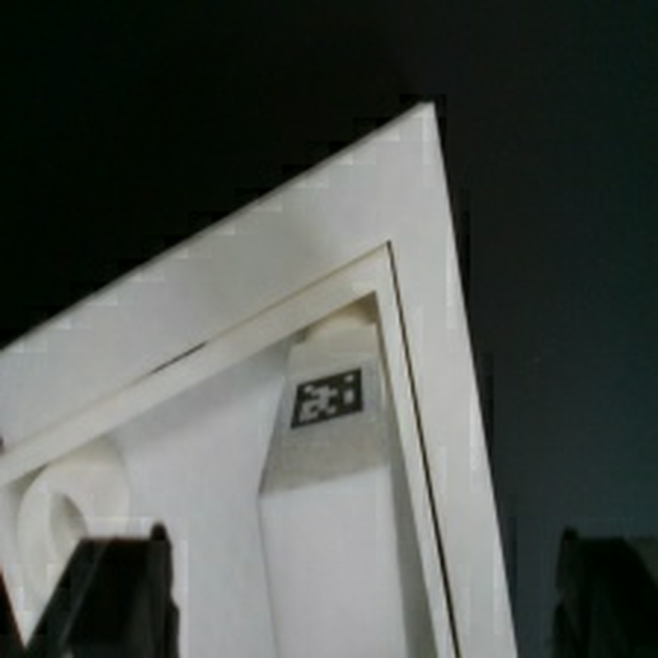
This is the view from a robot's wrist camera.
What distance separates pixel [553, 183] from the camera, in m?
0.180 m
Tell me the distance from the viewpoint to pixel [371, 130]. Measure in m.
0.179 m
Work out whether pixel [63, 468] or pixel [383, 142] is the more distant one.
pixel [63, 468]
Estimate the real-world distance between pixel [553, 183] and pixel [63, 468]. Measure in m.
0.197 m
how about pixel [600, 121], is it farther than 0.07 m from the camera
yes
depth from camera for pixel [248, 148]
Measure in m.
0.181 m
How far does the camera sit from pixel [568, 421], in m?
0.193 m
